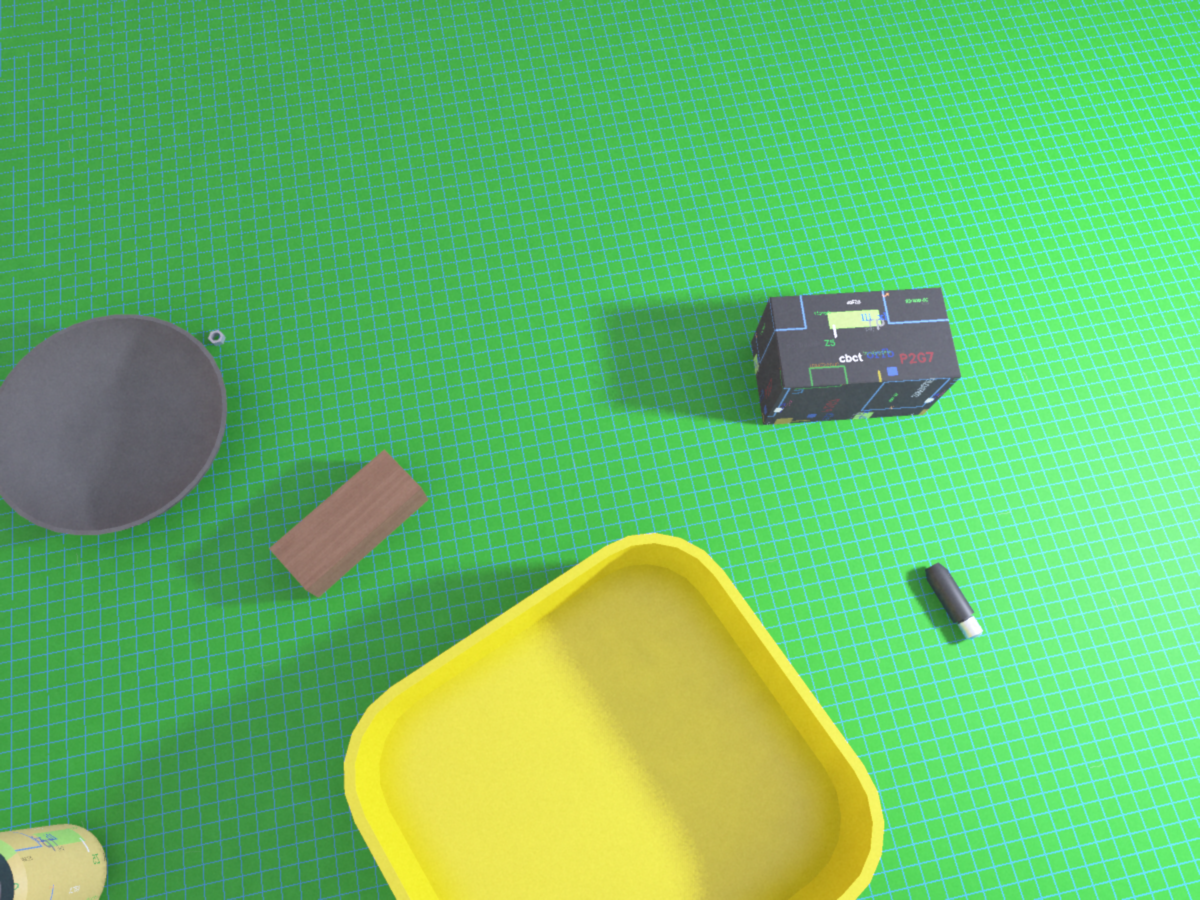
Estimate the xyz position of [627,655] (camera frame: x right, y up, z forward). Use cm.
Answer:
(1.8, -13.6, 58.4)

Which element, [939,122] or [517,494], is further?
[939,122]

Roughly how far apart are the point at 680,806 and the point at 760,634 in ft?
0.411

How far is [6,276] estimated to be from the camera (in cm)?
66.8

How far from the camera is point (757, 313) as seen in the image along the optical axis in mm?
671

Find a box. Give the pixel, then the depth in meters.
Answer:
[853,355], 0.584 meters

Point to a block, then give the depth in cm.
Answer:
(349,524), 58.2 cm

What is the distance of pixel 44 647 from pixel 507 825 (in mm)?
326

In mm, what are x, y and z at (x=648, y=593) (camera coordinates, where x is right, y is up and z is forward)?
(33, -97, 597)

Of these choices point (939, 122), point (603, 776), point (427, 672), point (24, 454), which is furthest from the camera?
point (939, 122)

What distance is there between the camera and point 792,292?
2.224ft

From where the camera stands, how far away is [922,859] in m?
0.550

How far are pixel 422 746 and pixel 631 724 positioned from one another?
0.134 m

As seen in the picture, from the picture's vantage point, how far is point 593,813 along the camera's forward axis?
552 millimetres

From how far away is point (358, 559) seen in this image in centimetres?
59.9

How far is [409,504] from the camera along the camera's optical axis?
0.596 m

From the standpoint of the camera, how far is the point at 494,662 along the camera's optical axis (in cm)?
58.0

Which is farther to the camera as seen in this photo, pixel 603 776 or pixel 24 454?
pixel 24 454

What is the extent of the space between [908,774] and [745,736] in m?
0.107
